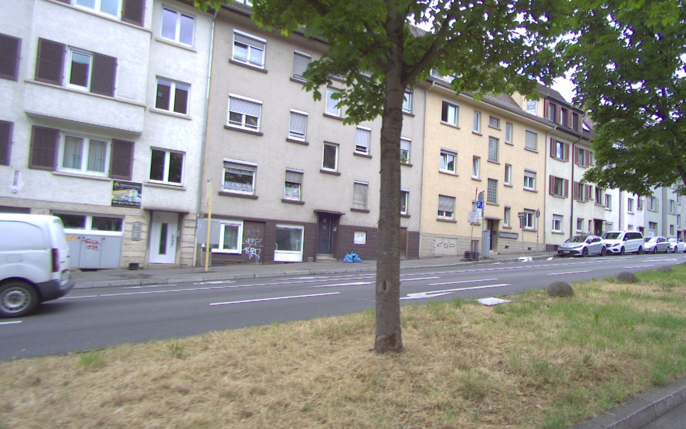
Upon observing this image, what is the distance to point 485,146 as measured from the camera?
87.8ft

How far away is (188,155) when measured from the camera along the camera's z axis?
1675 cm

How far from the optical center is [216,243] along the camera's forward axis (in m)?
17.6

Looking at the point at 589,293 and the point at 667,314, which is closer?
the point at 667,314

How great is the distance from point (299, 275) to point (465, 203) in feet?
52.7

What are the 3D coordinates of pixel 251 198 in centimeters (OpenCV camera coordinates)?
(-430, -70, 1809)

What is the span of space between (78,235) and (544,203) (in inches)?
1235

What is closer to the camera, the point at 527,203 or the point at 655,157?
the point at 655,157

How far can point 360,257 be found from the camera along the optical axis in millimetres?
20298

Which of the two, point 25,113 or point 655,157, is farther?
point 25,113

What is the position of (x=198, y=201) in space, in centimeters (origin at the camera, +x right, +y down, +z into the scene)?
(-633, -55, 1684)

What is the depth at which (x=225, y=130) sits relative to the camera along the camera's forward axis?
17594 millimetres

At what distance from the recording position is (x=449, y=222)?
80.9 ft

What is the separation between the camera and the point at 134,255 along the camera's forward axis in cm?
1555

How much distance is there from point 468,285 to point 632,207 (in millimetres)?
40193

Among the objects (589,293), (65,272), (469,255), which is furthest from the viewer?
(469,255)

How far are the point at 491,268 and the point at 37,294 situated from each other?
545 inches

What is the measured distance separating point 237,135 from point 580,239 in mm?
24158

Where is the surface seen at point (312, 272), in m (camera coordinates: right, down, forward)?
(-1.19, 2.21, 15.12)

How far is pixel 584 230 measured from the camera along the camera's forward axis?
3307cm

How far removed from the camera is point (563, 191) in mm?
31551

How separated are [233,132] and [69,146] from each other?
20.5 feet

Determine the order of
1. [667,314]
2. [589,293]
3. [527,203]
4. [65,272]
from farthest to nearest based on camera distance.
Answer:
[527,203], [589,293], [65,272], [667,314]
